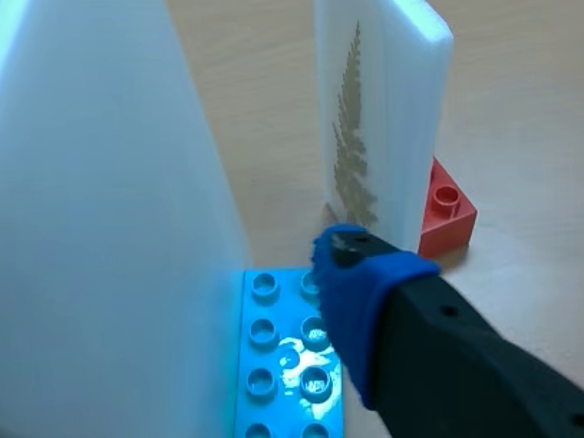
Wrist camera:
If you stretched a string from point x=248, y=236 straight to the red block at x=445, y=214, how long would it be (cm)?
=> Best guess: 7.7 centimetres.
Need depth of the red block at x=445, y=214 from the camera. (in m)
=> Approximately 0.197 metres.
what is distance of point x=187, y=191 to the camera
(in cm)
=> Maybe 10.7 centimetres.
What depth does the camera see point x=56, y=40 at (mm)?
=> Approximately 79 millimetres.
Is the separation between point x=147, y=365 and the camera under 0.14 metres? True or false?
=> True.
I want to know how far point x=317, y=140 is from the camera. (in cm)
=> That's 25.0 centimetres.
